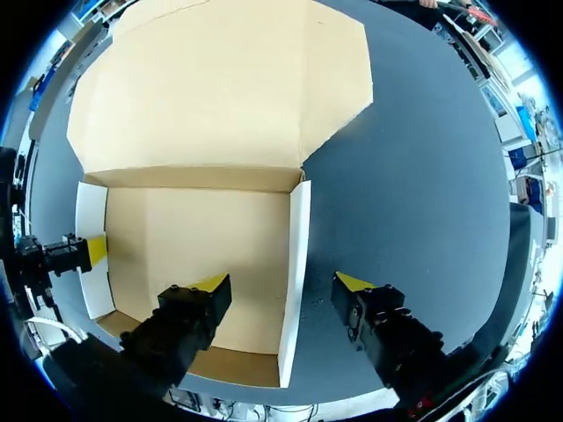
Q: Quick check: how far is the surface at [404, 214] from the surface at [279, 354]? (Unit: inches) No need to be exact. Reply in plain English.
A: The 3D distance between the surface at [404, 214] and the surface at [279, 354] comes to 6in.
Q: Let me know the depth of the box at [202, 251]. (Unit: inches) No need to be exact. Reply in plain English.
A: The box at [202, 251] sits 5in from the camera.
Q: Give me the range from the camera to the surface at [323, 311]. (Unit: inches) No need to be exact. Reply in plain English.
A: From where the picture was taken, the surface at [323, 311] is about 5in away.
